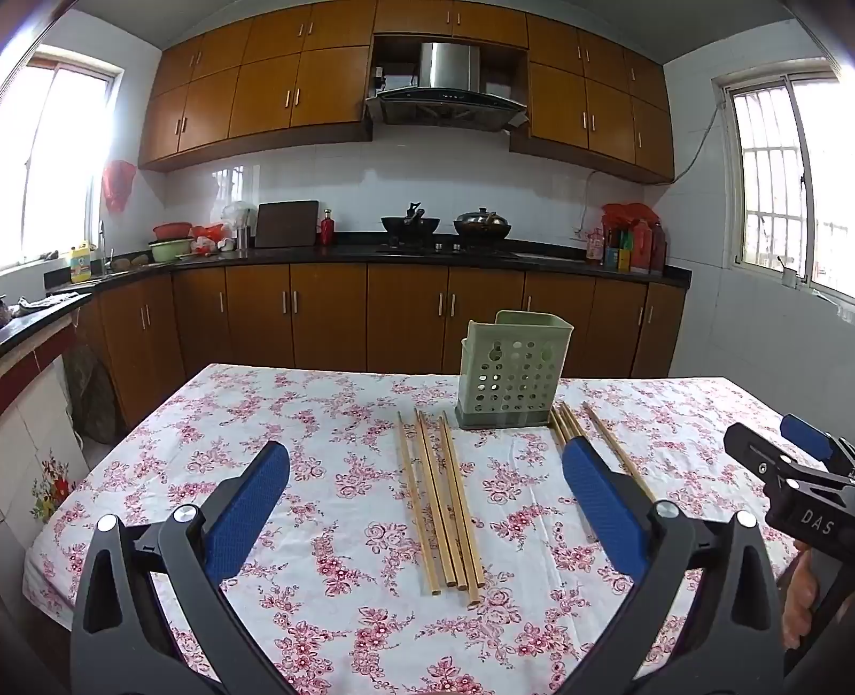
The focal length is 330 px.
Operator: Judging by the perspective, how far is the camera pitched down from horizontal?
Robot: 20°
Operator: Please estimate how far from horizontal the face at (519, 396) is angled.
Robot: 89°
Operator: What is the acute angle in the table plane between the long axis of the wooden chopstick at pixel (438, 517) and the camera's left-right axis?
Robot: 82°
